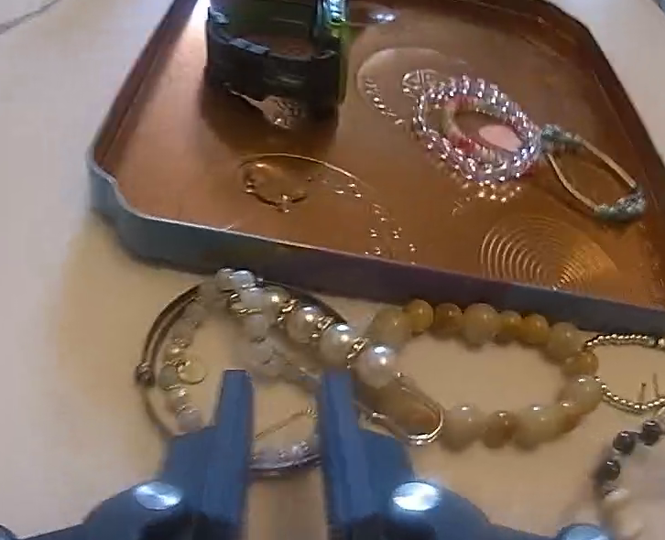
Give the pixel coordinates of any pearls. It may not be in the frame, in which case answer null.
(278, 320)
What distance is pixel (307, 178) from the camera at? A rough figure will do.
It's roughly 21 cm from the lens.
